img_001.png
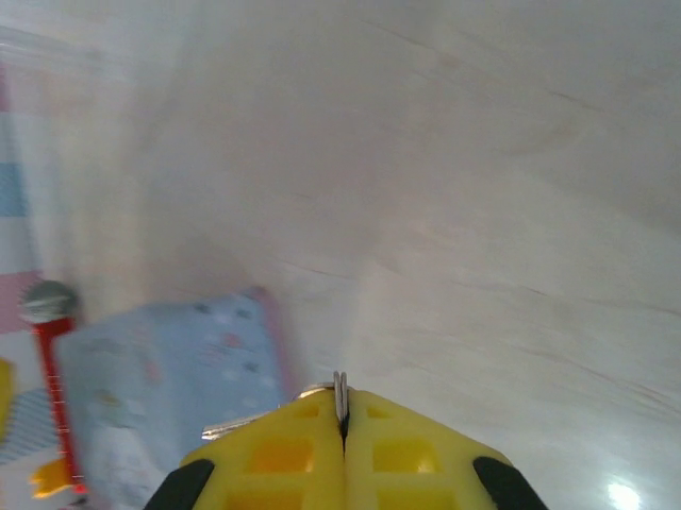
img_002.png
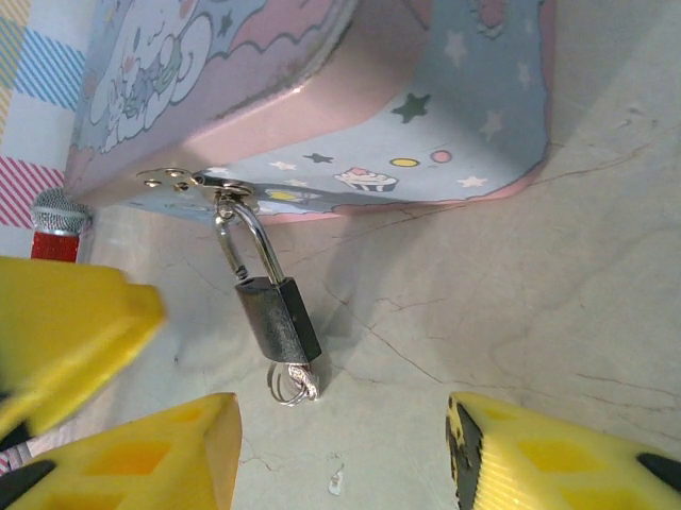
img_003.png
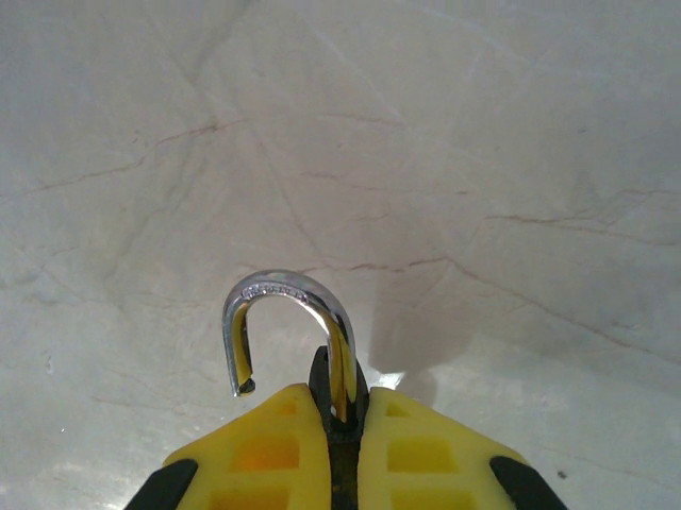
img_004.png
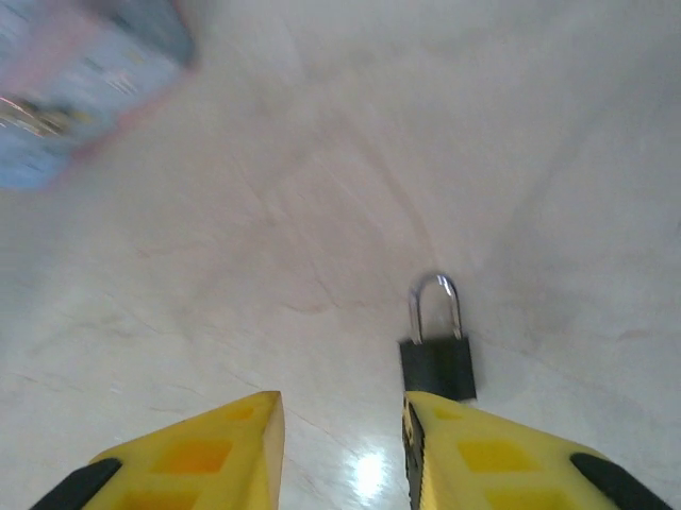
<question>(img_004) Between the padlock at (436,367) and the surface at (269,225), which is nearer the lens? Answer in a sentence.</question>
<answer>The padlock at (436,367) is closer.</answer>
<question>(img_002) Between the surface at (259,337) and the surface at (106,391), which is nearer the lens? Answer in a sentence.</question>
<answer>The surface at (259,337) is nearer.</answer>
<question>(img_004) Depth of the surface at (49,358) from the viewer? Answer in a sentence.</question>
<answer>Its depth is about 30.3 centimeters.</answer>
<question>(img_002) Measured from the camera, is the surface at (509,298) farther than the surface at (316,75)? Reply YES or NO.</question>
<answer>YES</answer>
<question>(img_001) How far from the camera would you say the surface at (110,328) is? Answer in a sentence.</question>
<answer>It's about 23.3 centimeters away.</answer>
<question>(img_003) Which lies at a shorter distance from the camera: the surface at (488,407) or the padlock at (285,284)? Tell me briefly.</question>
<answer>Going with the padlock at (285,284).</answer>
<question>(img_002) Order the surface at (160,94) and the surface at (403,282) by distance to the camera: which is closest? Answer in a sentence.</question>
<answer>It's the surface at (160,94).</answer>
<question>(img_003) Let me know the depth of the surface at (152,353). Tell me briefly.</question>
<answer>17.0 centimeters from the camera.</answer>
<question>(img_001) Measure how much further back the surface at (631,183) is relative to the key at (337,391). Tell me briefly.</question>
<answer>About 4.4 centimeters further away.</answer>
